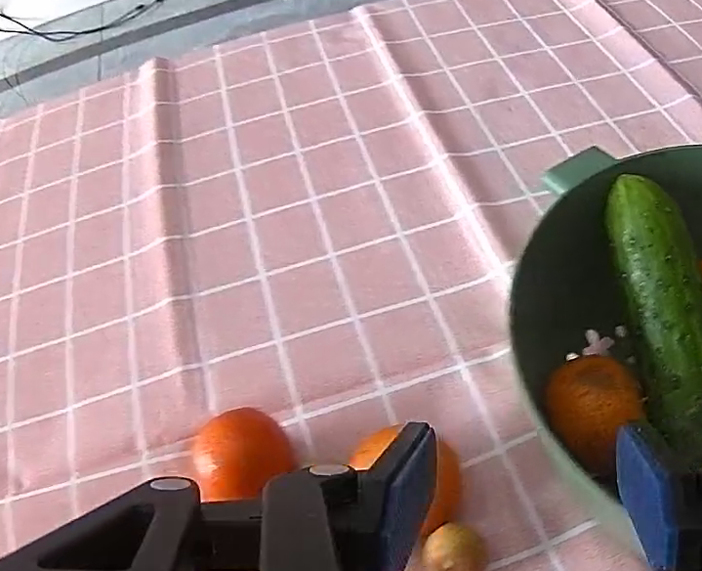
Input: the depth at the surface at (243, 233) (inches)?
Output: I'd estimate 16.2 inches.
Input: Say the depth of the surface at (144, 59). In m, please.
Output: That's 1.371 meters.
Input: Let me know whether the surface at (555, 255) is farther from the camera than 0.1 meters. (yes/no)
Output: yes
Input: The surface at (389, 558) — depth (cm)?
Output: It's 10.2 centimeters away.
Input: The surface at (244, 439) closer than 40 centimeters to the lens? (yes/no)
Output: yes
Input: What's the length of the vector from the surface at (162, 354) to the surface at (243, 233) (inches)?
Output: About 3.5 inches, straight-line.
